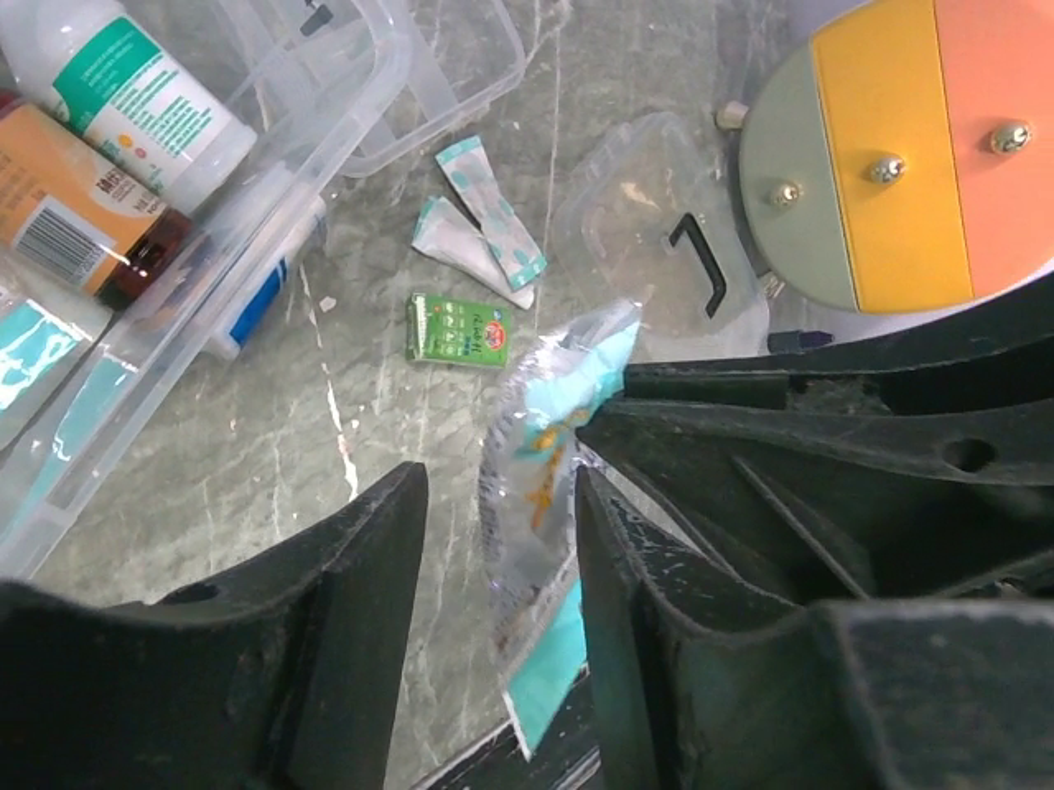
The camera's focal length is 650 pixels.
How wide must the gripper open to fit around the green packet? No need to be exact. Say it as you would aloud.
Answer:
Three centimetres.
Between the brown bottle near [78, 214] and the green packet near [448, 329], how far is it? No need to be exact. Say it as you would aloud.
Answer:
Seventeen centimetres.
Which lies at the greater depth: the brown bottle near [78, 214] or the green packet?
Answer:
The green packet.
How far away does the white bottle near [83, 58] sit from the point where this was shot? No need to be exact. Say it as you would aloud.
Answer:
Twenty-one centimetres.
